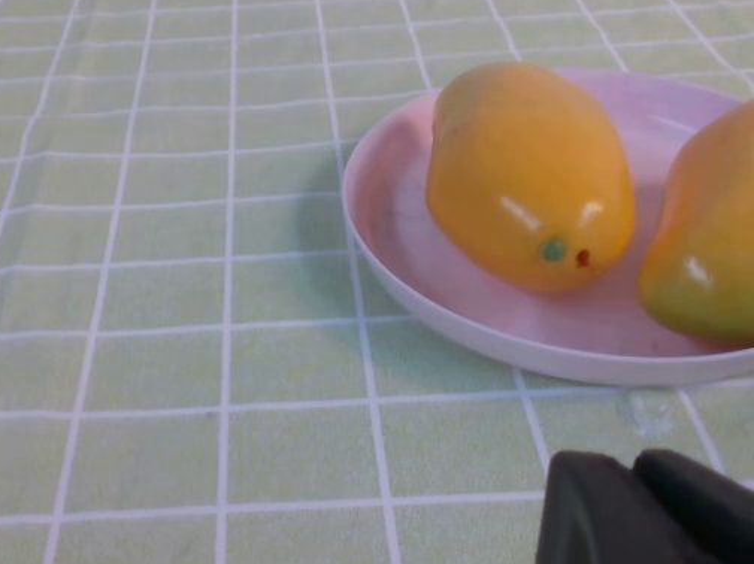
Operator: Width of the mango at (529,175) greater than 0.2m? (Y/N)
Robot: N
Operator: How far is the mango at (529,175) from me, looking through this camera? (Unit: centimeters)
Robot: It's about 28.9cm away.
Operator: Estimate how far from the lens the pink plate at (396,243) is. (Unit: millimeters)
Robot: 352mm from the camera.
